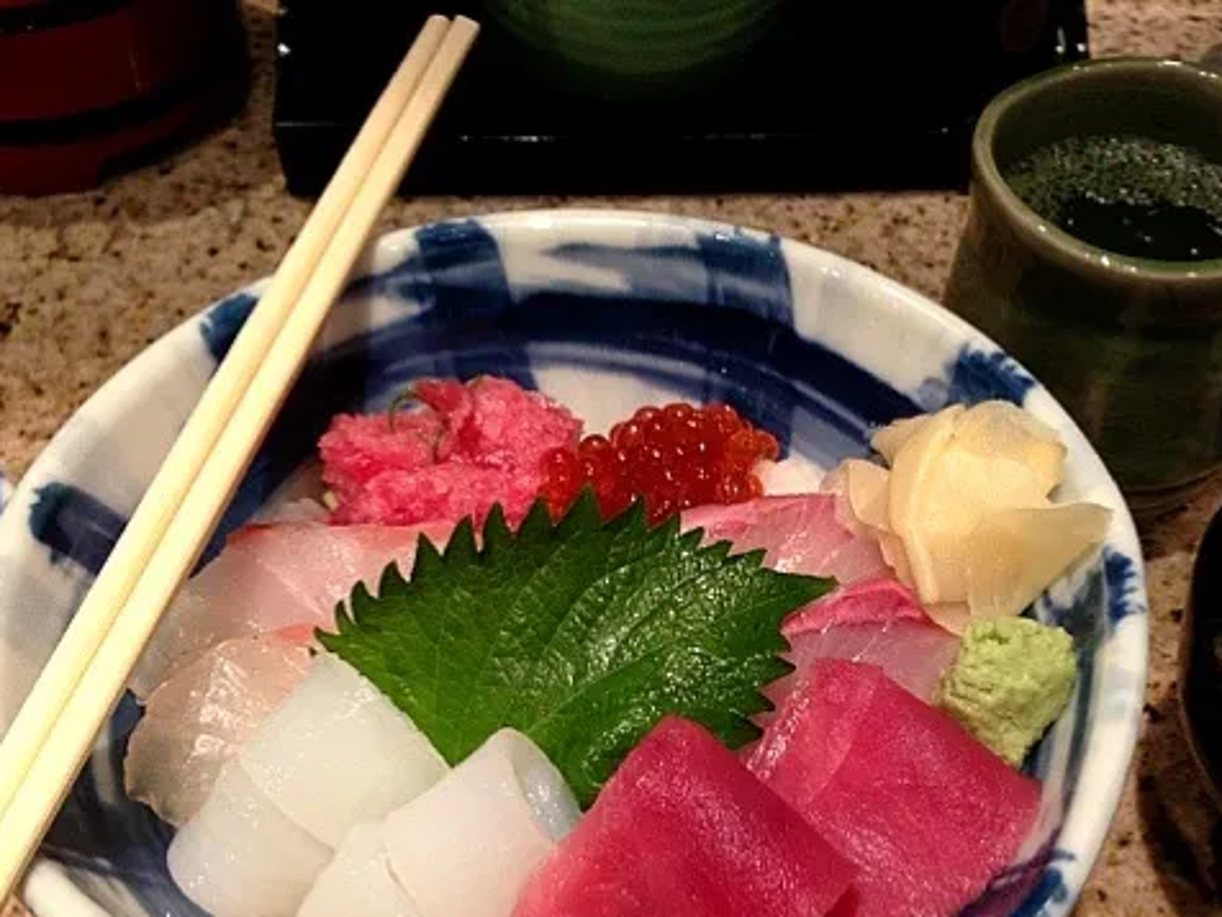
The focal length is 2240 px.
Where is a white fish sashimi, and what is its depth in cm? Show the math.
Position in the image: (273, 586)
Endpoints: (134, 671), (450, 527)
Size in the image = sqrt((450 - 134)^2 + (671 - 527)^2) = 347 px
Real size: about 5.7 cm
Distance from the camera = focal length * real size / size in the image = 2240 * 5.7 / 347 = 36.8 cm
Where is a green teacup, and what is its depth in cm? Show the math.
Position in the image: (1135, 306)
Endpoints: (1115, 60), (1177, 497)
Size in the image = sqrt((1177 - 1115)^2 + (497 - 60)^2) = 441 px
Real size: about 8.2 cm
Distance from the camera = focal length * real size / size in the image = 2240 * 8.2 / 441 = 41.7 cm
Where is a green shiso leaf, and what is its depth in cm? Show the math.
Position in the image: (576, 635)
Endpoints: (324, 646), (833, 584)
Size in the image = sqrt((833 - 324)^2 + (646 - 584)^2) = 513 px
Real size: about 8.0 cm
Distance from the camera = focal length * real size / size in the image = 2240 * 8.0 / 513 = 34.9 cm
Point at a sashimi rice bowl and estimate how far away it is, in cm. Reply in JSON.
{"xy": [584, 684], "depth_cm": 34.9}
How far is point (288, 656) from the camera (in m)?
0.355
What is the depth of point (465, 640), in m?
0.350
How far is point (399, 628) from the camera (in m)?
0.349
